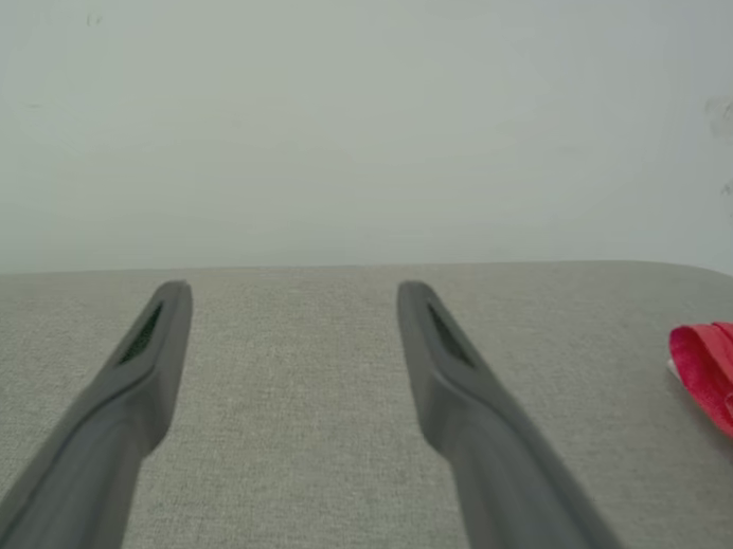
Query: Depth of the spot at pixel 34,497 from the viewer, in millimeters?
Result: 59 millimeters
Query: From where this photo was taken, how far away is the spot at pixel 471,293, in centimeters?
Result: 45.1 centimeters
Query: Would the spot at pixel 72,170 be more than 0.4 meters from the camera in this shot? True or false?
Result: true
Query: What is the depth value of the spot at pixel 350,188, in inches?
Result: 25.7 inches
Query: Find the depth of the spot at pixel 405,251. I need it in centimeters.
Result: 68.9 centimeters
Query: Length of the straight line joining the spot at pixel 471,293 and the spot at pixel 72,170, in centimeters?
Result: 52.9 centimeters
